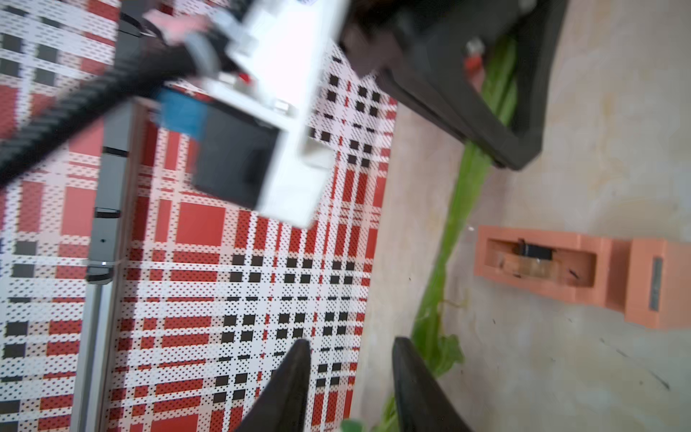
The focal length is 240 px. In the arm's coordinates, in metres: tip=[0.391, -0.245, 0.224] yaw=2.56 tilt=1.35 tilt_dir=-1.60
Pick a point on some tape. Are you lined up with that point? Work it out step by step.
Tape: at (561, 276)
Where the gripper would land if lowered straight down: (631, 352)
Offset right in the image ≈ 0.001 m
Offset up in the image ≈ 0.045 m
Image right, in the arm's axes = (cos(yaw), sin(yaw)) = (cos(2.56), sin(2.56)) = (-0.836, 0.549)
Image up, in the arm's axes = (-sin(yaw), cos(yaw)) = (-0.549, -0.836)
Move = offset right × image right + offset up × image up = 0.001 × (-0.836, 0.549) + 0.045 × (-0.549, -0.836) = (-0.026, -0.037) m
Target = tip + move = (0.391, -0.245) + (-0.026, -0.037) = (0.365, -0.282) m
Length of the move = √((-0.026)² + (-0.037)²) = 0.045 m
Lined up (within 0.02 m)? 0.045 ≥ 0.02, so no
